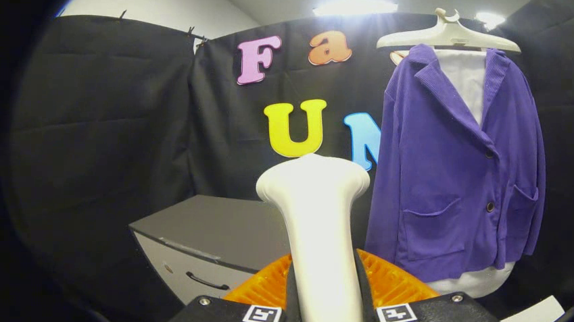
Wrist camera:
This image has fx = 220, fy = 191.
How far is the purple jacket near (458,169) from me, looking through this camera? Approximately 32.9 centimetres
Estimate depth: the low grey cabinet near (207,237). Approximately 41.8 centimetres
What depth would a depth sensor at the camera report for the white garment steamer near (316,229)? Approximately 12.4 centimetres
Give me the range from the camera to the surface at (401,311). Approximately 5.4 centimetres
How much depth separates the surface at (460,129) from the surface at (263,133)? Approximately 79.9 centimetres
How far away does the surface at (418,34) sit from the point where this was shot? Approximately 37.2 centimetres
